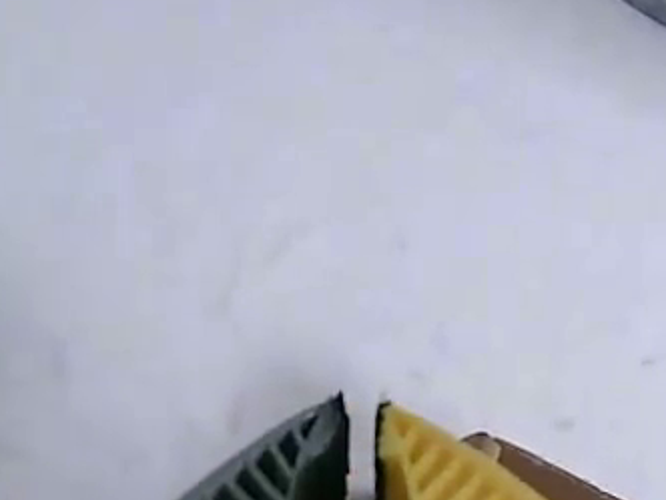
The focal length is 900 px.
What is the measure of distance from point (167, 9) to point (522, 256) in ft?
0.43

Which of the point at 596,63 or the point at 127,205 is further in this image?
the point at 596,63

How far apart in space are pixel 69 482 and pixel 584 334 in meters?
0.16

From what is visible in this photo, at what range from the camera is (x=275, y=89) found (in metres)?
0.28

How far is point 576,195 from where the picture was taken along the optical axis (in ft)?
1.03

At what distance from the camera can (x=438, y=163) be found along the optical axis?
29.3 centimetres

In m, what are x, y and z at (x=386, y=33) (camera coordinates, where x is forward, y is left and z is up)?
(0.312, -0.018, 0.074)

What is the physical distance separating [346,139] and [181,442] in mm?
111

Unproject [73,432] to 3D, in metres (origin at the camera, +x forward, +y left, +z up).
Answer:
(0.206, 0.057, -0.041)

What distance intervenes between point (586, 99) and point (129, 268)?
195mm

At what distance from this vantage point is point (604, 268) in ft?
0.99

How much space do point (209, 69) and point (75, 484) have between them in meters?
0.13

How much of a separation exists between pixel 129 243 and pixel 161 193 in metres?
0.02

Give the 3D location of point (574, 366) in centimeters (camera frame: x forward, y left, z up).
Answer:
(27.6, -7.5, -3.6)

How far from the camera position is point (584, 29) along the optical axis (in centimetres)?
36.4

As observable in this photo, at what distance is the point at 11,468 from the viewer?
0.20 metres

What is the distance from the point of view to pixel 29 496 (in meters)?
0.20

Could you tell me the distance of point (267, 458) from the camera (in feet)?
0.39

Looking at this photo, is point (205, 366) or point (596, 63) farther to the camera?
point (596, 63)

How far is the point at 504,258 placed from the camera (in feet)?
0.94

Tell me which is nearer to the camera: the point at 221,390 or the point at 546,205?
the point at 221,390
